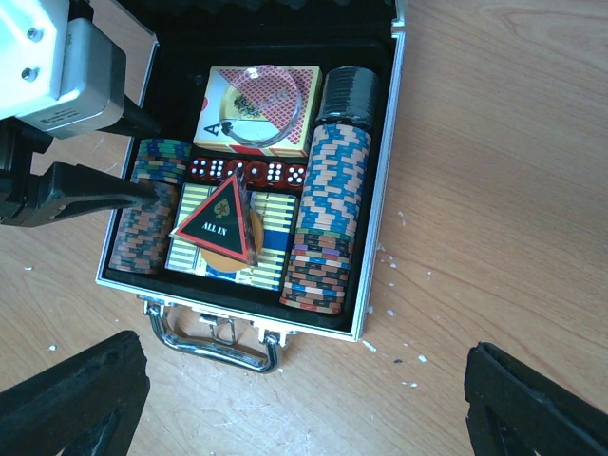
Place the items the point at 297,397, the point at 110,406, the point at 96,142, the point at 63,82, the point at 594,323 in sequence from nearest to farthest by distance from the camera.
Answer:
1. the point at 110,406
2. the point at 63,82
3. the point at 594,323
4. the point at 297,397
5. the point at 96,142

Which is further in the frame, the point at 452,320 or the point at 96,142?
the point at 96,142

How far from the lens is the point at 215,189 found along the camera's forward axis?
27.2 centimetres

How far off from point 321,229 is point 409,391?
120 mm

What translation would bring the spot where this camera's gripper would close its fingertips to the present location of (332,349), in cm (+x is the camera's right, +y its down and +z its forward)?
(1.9, 5.2, 16.1)

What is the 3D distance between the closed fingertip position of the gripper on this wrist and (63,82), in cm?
15.2

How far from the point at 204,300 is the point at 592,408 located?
22.8cm

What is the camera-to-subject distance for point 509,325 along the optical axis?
228mm

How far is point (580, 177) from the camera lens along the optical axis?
0.23m

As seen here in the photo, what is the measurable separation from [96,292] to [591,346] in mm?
366

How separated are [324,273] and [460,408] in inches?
4.71

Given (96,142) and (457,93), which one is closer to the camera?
(457,93)

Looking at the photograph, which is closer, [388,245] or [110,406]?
[110,406]

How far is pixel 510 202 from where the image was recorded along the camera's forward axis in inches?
9.45

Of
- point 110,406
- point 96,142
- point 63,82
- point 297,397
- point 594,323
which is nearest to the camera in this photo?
point 110,406

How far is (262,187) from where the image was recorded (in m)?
0.27

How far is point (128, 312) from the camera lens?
0.31 metres

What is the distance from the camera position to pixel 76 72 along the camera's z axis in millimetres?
156

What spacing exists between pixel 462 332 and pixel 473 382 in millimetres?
159

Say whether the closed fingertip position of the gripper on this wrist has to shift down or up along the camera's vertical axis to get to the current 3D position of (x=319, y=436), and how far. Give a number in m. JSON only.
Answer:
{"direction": "down", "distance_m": 0.110}

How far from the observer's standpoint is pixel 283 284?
24.4cm

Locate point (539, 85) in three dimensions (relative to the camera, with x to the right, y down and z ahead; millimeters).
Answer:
(158, -94, 247)

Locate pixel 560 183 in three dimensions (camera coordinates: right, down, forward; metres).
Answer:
(0.163, -0.027, 0.233)

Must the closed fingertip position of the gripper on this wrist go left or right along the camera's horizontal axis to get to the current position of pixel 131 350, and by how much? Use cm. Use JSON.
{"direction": "left", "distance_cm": 4.2}

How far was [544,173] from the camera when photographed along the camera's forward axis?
237mm

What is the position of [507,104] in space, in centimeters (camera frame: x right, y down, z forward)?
(13.9, -8.3, 25.1)

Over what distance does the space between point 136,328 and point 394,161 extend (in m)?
0.24
